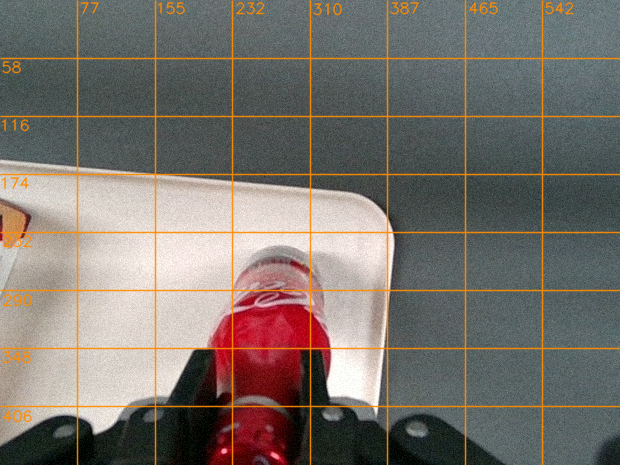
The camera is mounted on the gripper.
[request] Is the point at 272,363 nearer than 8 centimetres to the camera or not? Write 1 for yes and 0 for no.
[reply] 0
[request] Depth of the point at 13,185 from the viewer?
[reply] roughly 34.0 centimetres
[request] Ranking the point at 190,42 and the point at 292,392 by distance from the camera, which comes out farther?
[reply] the point at 190,42
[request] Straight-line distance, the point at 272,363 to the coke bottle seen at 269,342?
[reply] roughly 1.0 centimetres
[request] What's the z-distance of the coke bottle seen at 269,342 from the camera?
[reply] roughly 16.0 centimetres
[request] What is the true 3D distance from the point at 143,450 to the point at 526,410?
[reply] roughly 31.1 centimetres
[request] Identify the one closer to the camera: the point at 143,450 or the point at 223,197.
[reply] the point at 143,450
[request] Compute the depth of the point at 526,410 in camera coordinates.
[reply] roughly 33.8 centimetres
